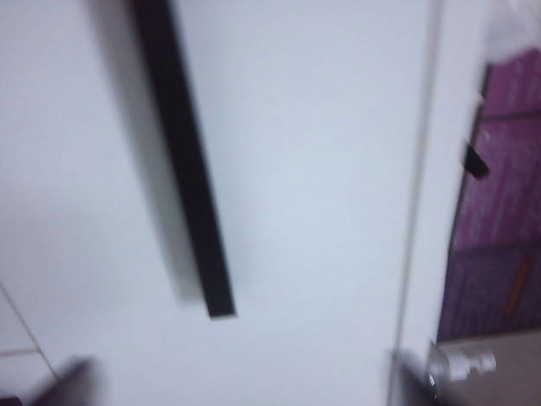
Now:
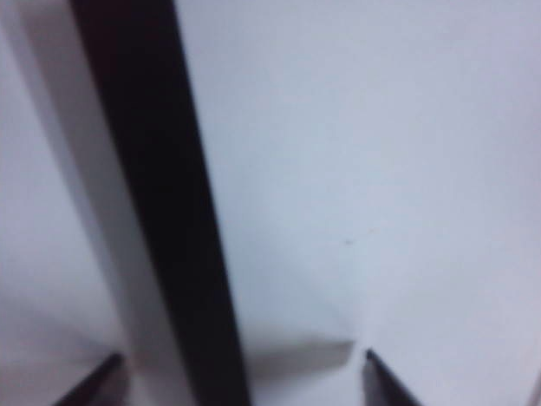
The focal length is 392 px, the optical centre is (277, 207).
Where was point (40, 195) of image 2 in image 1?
[78, 68]
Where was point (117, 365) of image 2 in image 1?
on the gripper
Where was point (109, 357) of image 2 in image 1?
on the gripper
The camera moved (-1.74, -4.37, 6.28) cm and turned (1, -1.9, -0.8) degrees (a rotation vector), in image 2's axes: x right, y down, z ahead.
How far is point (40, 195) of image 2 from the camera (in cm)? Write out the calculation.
Match in image 1: (78, 68)
Lens distortion: small
With the camera's turn undone = (78, 68) rotated by (-1, 1.9, 0.8) degrees = (97, 75)
Disparity in y = 75 - 195 = -120 px
Pixels from centre = 75 - 207 = -132 px
Depth = (focal length * move down - pixels from centre * move ahead) / disparity = (392 * (-4.37) - (-132) * 6.28) / (-120) = (-1713.04 - (-828.96)) / (-120) = -884.08 / (-120) = 7.4 cm
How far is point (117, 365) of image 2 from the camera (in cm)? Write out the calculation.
Match in image 1: it moves with the camera, so can't triangulate
Depth: about 9.3 cm
